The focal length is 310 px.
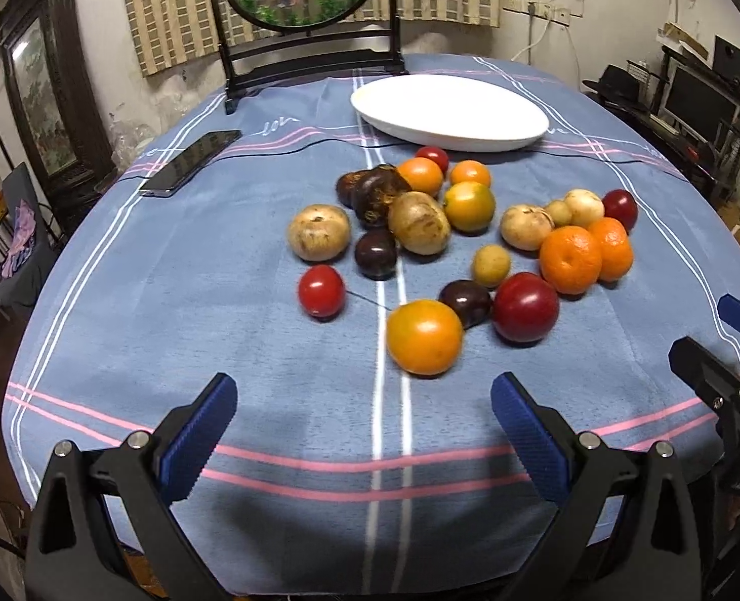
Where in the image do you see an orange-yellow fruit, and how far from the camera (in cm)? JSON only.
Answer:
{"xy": [425, 338], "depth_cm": 14.2}

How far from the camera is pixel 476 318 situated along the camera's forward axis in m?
0.17

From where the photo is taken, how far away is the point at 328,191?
0.26 metres

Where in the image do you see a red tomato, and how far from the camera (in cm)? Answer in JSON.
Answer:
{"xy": [321, 291], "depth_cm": 17.3}

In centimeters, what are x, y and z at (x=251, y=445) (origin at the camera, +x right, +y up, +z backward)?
(-5.6, -7.0, -13.0)

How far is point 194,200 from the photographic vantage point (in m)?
0.28

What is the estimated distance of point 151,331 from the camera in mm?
184

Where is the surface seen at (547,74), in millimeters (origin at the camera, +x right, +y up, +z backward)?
(439, 541, -514)

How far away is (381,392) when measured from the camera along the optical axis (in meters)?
0.15

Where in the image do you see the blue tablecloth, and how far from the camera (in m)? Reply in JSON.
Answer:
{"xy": [211, 329], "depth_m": 0.183}

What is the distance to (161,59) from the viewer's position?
2.490 ft

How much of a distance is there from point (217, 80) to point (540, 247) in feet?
4.53

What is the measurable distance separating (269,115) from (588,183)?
1.484 ft

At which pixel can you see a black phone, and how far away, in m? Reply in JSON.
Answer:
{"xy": [191, 162], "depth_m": 0.322}

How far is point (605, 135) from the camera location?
32.6 centimetres

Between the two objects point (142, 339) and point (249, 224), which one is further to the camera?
point (249, 224)

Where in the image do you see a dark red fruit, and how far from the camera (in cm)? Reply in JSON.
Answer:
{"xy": [526, 307], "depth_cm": 14.6}

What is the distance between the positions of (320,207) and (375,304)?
0.264ft

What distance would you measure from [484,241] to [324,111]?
1.070 ft

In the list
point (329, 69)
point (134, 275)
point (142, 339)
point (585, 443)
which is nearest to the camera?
point (585, 443)

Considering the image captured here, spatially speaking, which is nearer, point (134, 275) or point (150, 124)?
point (134, 275)

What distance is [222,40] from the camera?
1.272 ft
